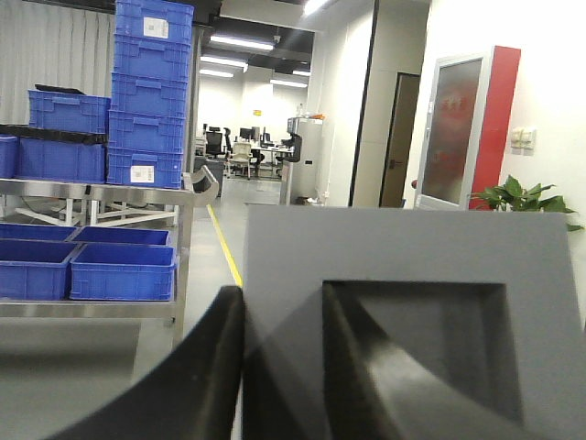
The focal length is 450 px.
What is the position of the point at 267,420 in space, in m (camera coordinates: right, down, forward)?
(-0.004, 0.053, 0.109)

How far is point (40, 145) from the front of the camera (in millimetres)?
1803

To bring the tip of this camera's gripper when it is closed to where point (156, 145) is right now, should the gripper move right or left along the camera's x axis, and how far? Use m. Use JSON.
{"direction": "left", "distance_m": 0.552}

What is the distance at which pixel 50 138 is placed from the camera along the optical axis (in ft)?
5.926

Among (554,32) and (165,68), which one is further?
(554,32)

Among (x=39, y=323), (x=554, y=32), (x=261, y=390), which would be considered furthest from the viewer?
(x=554, y=32)

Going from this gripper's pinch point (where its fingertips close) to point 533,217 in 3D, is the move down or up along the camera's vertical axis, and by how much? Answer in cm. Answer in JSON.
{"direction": "up", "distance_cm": 2.5}

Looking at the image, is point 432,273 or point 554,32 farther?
point 554,32

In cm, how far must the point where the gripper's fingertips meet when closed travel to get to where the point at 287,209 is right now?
2.7

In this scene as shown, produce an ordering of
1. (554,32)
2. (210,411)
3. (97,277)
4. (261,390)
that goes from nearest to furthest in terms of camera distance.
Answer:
(210,411)
(261,390)
(97,277)
(554,32)

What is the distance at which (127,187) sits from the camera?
1.860 metres

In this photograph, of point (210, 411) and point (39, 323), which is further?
point (39, 323)

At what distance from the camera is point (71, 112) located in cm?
184.3

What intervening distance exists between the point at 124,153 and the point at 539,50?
257.3 cm

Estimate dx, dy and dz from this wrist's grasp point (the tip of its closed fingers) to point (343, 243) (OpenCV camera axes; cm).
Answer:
(1.6, -1.8, 0.1)

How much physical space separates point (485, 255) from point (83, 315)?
1961mm

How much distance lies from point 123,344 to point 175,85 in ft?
4.381

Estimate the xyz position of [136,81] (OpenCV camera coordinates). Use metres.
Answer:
(-0.613, -0.491, 1.884)

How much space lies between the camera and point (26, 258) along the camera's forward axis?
2091 mm

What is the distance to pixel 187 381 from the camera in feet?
0.244

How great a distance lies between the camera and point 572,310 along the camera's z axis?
0.125 meters

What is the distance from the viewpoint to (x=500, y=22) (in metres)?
3.233

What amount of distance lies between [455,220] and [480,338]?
0.032 metres

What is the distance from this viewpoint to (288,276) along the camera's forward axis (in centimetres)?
11.7

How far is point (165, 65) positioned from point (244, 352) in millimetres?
1986

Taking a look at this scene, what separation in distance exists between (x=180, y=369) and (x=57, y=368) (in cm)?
233.4

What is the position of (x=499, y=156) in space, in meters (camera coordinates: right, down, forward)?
(1.467, -0.295, 3.124)
